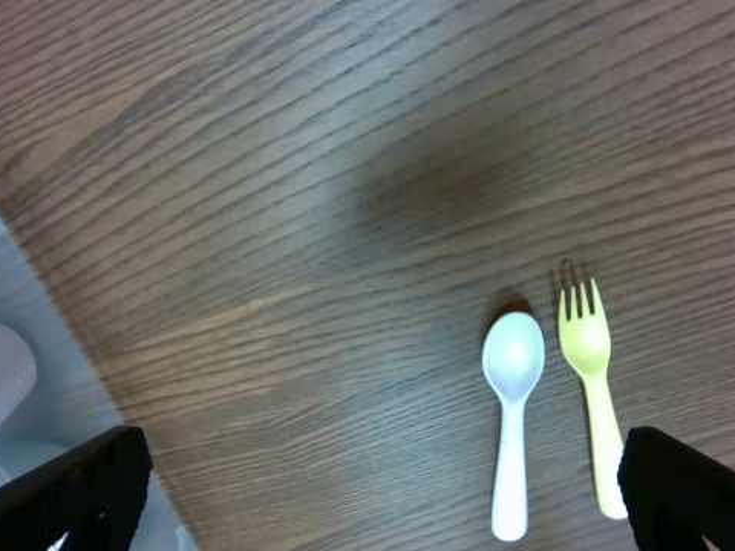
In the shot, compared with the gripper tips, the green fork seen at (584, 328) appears higher.
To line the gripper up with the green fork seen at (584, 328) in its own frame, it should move 10.7 centimetres right and 6.2 centimetres down.
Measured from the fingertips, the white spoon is 17.8 centimetres away.
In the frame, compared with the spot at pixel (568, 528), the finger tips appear higher.
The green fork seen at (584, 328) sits 25.7 centimetres from the camera.
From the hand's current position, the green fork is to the right.
